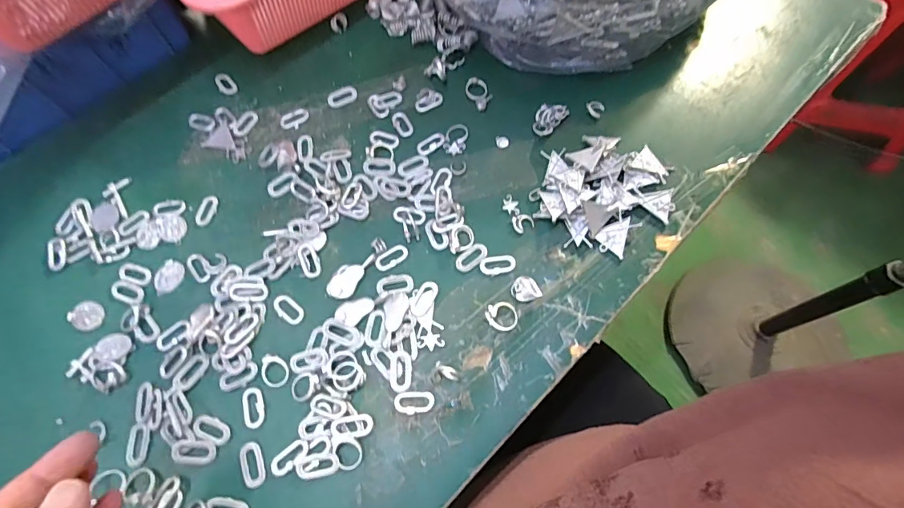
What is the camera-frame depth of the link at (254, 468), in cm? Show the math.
Edge pixels: (247, 442), (256, 488)
Physical span across the view ≈ 3.0 cm
Apparent span = √((256 - 247)² + (488 - 442)²) = 47 px
Focal length ≈ 450 px
Depth = focal length · physical span / apparent span = 450 · 3.0 / 47 = 28.7 cm
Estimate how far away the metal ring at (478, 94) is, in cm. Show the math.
Edge pixels: (467, 80), (487, 105)
Physical span across the view ≈ 2.9 cm
Apparent span = √((487 - 467)² + (105 - 80)²) = 32 px
Depth = focal length · physical span / apparent span = 450 · 2.9 / 32 = 40.8 cm
